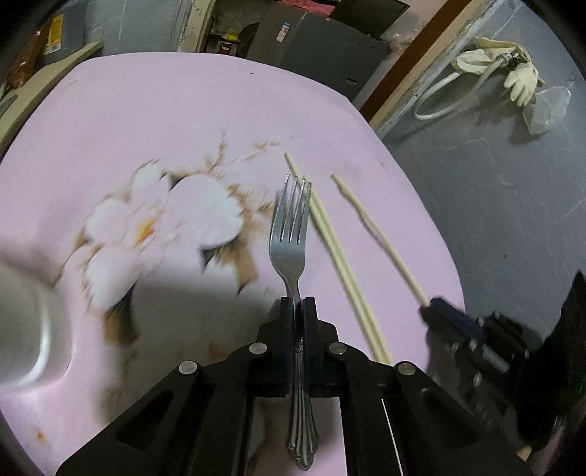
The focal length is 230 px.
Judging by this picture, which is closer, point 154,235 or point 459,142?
point 154,235

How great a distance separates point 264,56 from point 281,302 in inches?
45.96

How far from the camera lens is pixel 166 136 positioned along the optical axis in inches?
5.24

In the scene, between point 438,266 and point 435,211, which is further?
point 435,211

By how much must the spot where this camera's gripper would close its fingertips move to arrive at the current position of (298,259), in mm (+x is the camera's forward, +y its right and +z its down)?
(6, 3, -27)

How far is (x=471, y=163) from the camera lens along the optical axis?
54.0cm

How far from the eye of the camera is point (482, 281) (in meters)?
0.546

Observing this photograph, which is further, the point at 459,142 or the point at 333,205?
the point at 459,142

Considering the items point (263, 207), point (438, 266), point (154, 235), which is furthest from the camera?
point (438, 266)

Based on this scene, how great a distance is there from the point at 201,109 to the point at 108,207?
0.119 meters

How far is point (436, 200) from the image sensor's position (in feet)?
2.269

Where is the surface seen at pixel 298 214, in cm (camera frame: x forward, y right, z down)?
(15.2, 0.3, -2.2)

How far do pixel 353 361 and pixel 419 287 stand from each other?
134 millimetres

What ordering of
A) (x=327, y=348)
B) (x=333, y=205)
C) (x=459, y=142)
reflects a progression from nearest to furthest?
1. (x=327, y=348)
2. (x=333, y=205)
3. (x=459, y=142)

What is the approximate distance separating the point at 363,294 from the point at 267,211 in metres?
0.086

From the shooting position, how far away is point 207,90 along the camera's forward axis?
6.83 inches

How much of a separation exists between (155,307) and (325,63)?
3.563ft

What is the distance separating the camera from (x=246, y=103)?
18.7 cm

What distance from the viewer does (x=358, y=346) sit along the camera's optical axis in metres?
0.128

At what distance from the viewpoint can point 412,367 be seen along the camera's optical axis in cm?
6.4

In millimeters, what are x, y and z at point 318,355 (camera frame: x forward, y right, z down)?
(76, 9, 40)

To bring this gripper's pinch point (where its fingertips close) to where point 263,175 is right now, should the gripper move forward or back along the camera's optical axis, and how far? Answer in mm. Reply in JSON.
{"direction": "forward", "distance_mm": 25}

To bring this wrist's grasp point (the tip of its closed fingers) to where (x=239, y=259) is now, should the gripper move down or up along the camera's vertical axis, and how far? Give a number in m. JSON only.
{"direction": "up", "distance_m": 0.028}

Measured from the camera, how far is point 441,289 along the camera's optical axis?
0.185 metres

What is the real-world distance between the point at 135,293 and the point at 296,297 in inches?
3.40

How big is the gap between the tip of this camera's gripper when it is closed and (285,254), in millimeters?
31

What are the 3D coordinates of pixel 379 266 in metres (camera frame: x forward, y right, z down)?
(0.164, 0.065, 0.015)
